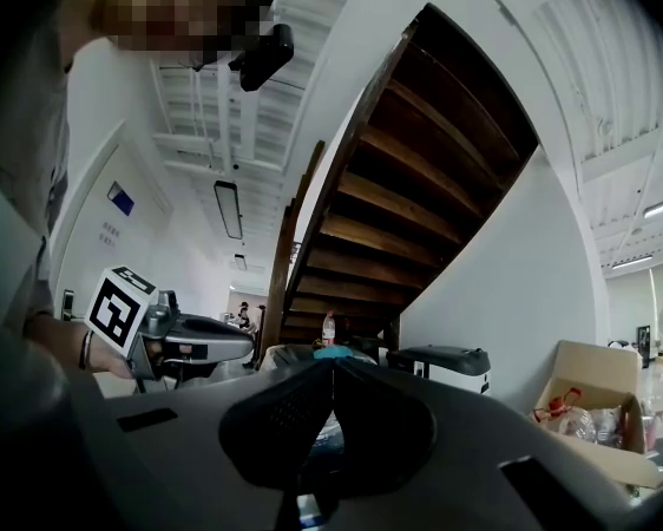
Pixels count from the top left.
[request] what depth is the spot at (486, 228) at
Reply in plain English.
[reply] The spot at (486, 228) has a depth from the camera of 1142 mm.
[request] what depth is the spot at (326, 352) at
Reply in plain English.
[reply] The spot at (326, 352) has a depth from the camera of 793 mm.
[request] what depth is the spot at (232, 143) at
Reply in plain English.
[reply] The spot at (232, 143) has a depth from the camera of 1066 mm.
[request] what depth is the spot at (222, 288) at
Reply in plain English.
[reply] The spot at (222, 288) has a depth from the camera of 3917 mm.
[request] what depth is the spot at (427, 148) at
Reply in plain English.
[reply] The spot at (427, 148) has a depth from the camera of 861 mm.
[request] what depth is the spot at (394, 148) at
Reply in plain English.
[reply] The spot at (394, 148) has a depth from the camera of 825 mm.
